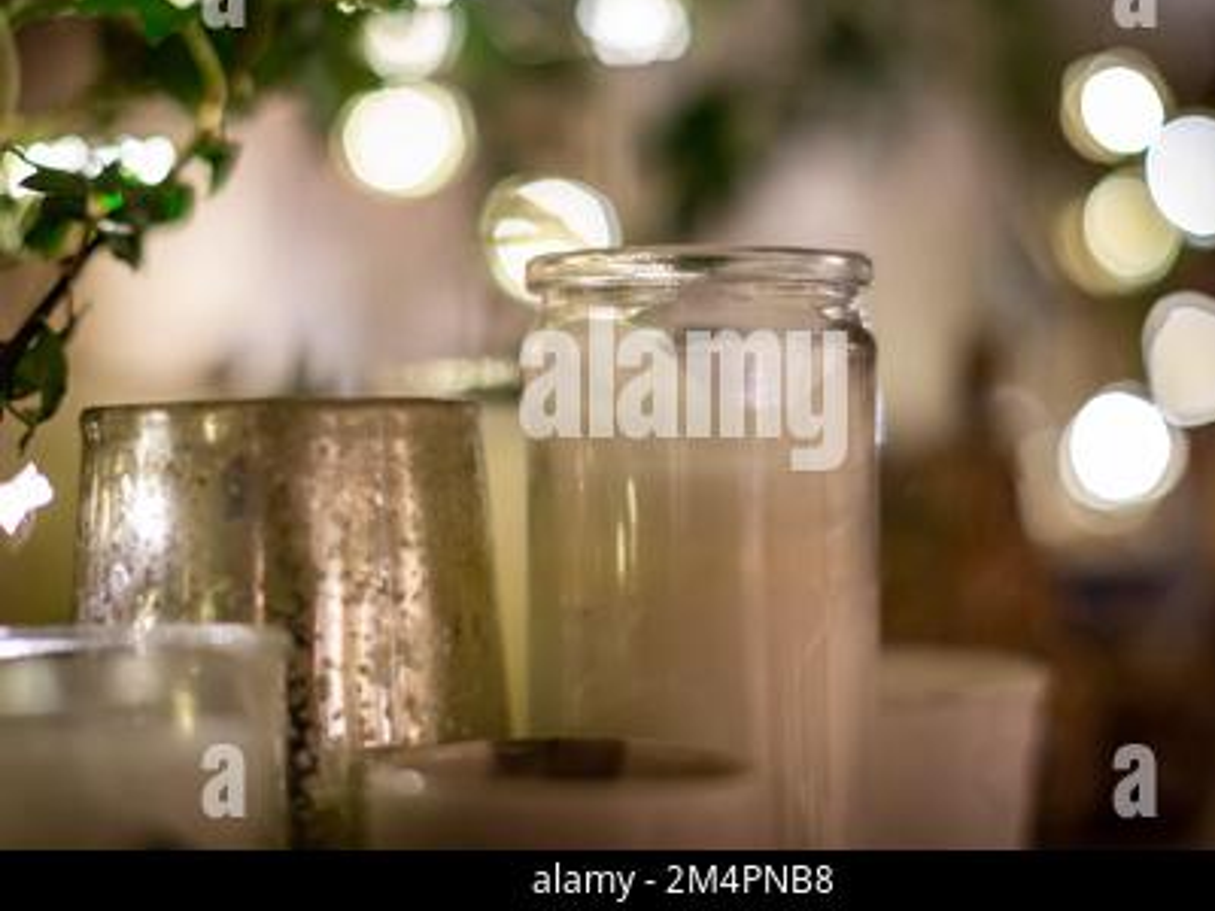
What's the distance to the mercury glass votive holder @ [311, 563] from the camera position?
55.1 cm
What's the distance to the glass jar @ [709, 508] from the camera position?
55.7 cm
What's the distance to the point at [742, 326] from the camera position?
55.9 cm
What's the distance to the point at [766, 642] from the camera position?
55.1 cm
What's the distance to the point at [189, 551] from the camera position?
55.0 cm
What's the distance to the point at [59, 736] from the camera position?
48.7 cm
